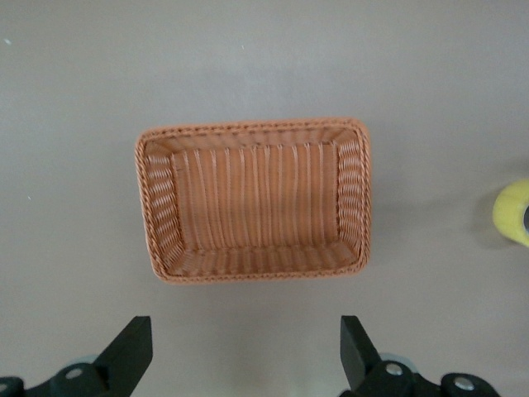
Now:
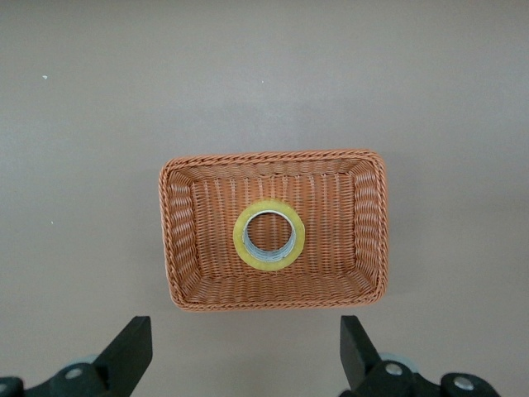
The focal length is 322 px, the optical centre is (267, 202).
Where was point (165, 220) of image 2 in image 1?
[144, 193]
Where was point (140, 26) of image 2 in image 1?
out of view
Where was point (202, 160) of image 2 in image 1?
[180, 131]
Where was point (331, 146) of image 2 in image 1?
[313, 115]
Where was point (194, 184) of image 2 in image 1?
[173, 155]
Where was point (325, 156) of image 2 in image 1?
[307, 126]
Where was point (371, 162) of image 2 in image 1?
[355, 131]
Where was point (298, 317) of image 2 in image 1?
[282, 287]
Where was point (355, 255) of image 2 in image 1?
[339, 226]
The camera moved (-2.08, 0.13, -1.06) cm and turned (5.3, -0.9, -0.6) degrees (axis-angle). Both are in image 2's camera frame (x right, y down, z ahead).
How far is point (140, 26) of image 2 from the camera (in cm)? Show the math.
In image 1: out of view, so can't triangulate
Depth ≈ 51.8 cm
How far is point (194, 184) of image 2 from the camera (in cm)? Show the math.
In image 1: (173, 155)
Lens distortion: small
With the camera's turn undone = (173, 155) rotated by (-5.3, 0.9, 0.6) degrees = (180, 184)
Disparity in x = 180 - 194 = -14 px
Pixels from centre = 180 - 267 = -87 px
Depth = (focal length × move right - pixels from centre × move ahead) / disparity = (322 × (-2.08) - (-87) × (-1.06)) / (-14) = (-669.76 - 92.22) / (-14) = -761.98 / (-14) = 54.4 cm
